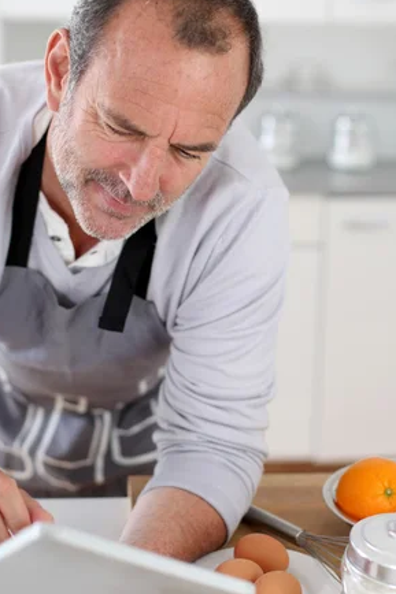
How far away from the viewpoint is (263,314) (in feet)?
4.57

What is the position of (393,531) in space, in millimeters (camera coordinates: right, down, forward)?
(174, 209, 941)

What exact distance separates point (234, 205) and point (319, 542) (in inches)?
17.9

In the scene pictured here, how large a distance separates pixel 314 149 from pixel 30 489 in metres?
2.22

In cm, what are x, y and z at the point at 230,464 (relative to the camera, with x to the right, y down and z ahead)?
(4, 21, 133)

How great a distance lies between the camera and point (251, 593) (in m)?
0.80

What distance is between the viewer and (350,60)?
3.71 meters

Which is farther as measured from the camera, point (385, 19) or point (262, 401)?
point (385, 19)

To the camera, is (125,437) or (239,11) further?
(125,437)

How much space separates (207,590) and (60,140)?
0.66 m

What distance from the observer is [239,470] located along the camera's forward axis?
1321 mm

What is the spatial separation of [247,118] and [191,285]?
234cm

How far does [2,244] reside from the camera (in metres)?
1.43

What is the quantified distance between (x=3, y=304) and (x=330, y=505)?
1.84 feet

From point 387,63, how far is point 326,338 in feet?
3.57

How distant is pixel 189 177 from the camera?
1.24 metres

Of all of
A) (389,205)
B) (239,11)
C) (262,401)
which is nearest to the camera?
(239,11)

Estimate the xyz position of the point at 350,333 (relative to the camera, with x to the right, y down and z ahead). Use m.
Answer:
(0.46, 0.11, 3.25)

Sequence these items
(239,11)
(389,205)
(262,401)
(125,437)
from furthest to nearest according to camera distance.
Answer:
(389,205) > (125,437) > (262,401) > (239,11)

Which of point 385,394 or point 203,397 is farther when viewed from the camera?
point 385,394

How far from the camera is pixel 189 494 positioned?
1271 millimetres

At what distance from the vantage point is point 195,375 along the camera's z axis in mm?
1389

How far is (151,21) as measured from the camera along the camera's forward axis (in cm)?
114
